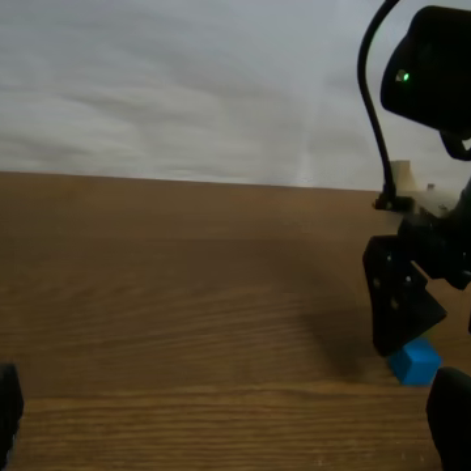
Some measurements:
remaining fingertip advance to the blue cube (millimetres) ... 193
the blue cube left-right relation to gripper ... right
